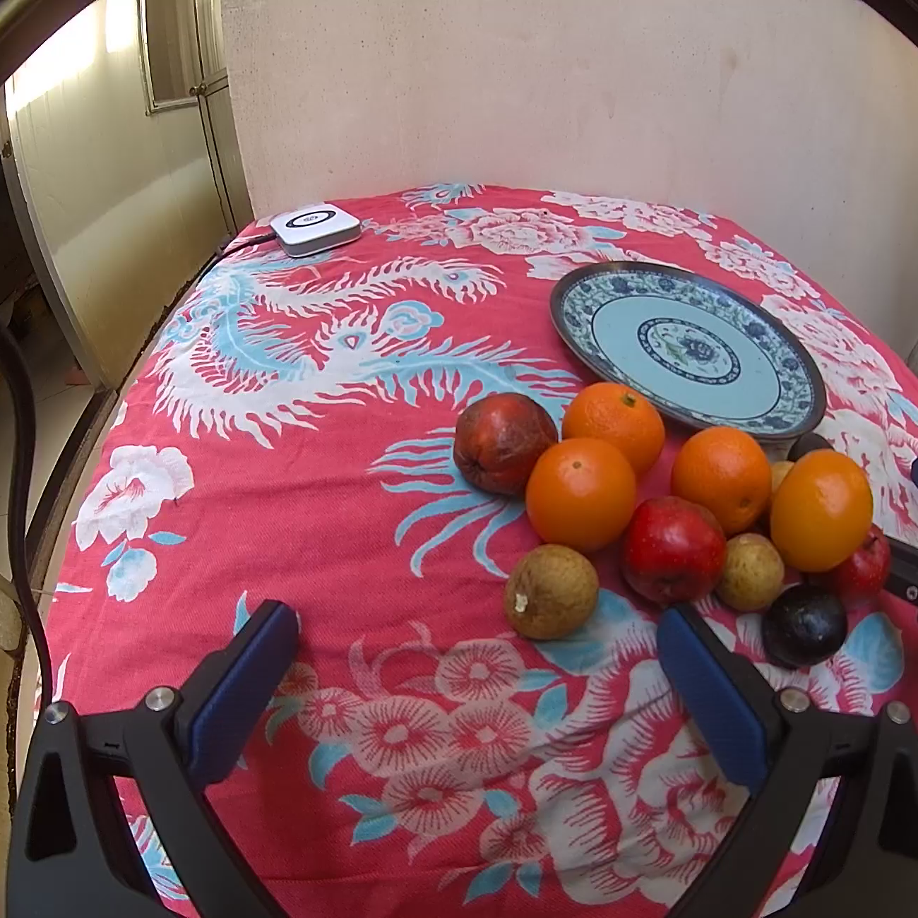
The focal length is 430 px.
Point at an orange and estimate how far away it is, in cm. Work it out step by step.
Position in the image: (582, 482)
Opposite edges: (567, 546), (595, 439)
Size in pixels = √((595 − 567)² + (546 − 439)²) = 111 px
Physical size ≈ 2.9 cm
Distance from the camera = focal length × physical size ÷ size in pixels = 430 × 2.9 ÷ 111 = 11.2 cm
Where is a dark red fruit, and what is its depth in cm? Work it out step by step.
Position in the image: (503, 431)
Opposite edges: (471, 483), (528, 398)
Size in pixels = √((528 − 471)² + (483 − 398)²) = 102 px
Physical size ≈ 3.1 cm
Distance from the camera = focal length × physical size ÷ size in pixels = 430 × 3.1 ÷ 102 = 13.1 cm
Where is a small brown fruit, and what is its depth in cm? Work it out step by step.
Position in the image: (555, 585)
Opposite edges: (529, 638), (573, 550)
Size in pixels = √((573 − 529)² + (638 − 550)²) = 98 px
Physical size ≈ 2.5 cm
Distance from the camera = focal length × physical size ÷ size in pixels = 430 × 2.5 ÷ 98 = 11.0 cm
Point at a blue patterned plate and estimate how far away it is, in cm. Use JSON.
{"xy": [712, 358], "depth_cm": 18.8}
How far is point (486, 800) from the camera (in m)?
0.084
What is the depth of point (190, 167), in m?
1.241
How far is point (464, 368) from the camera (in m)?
0.181
